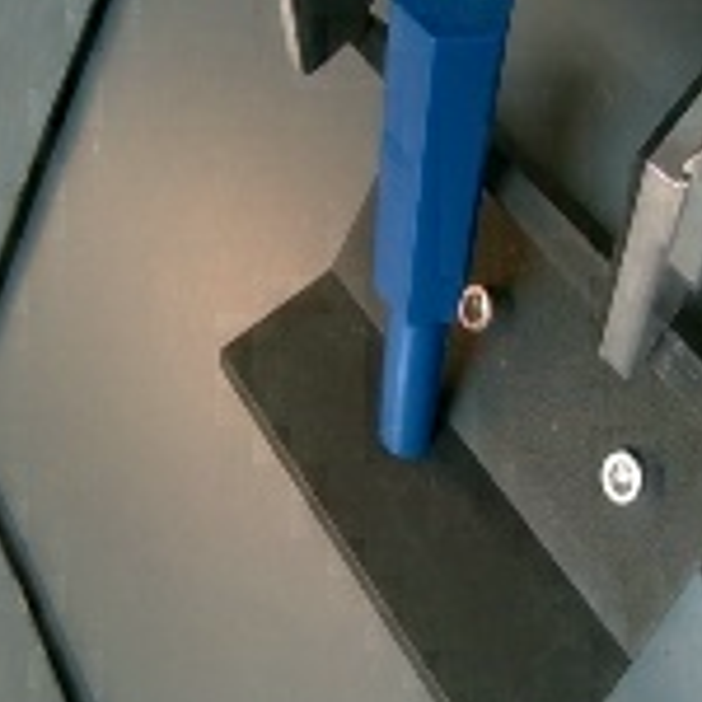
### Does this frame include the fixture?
Yes.

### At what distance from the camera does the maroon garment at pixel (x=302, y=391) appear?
Not in frame.

